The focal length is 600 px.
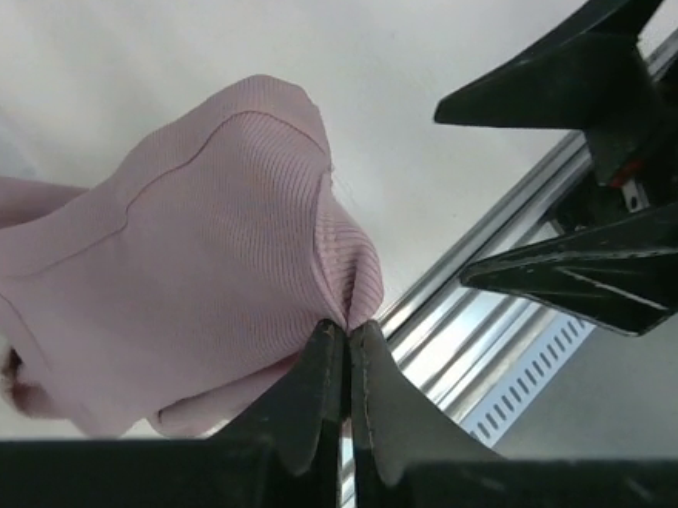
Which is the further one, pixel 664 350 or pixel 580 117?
pixel 664 350

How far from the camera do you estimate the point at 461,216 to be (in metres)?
0.53

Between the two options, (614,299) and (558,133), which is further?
(558,133)

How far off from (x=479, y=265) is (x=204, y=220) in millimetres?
122

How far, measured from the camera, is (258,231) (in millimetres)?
153

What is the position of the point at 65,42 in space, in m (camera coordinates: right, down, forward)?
(-0.188, -0.146, 0.412)

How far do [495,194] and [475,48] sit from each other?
5.25 inches

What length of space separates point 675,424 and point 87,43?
63.5 cm

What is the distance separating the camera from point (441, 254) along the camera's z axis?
0.52m

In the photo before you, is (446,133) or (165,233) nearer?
(165,233)

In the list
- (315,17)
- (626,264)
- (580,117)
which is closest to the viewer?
(626,264)

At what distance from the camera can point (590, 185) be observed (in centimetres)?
56.9

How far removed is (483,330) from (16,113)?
0.40 meters

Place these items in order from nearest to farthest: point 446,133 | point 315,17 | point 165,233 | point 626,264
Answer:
1. point 165,233
2. point 626,264
3. point 315,17
4. point 446,133

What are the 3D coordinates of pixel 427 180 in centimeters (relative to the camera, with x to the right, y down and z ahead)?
(7.6, -6.3, 51.5)

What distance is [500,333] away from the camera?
20.94 inches

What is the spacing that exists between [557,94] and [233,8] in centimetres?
27.6

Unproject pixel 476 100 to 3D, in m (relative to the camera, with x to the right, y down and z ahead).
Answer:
(0.066, -0.073, 0.287)

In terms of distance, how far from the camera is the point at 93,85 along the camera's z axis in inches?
16.43

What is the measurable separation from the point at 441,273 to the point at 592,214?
0.17 metres

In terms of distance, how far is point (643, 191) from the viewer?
0.27m

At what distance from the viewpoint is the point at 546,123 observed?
0.30m

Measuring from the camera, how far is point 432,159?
1.698 feet
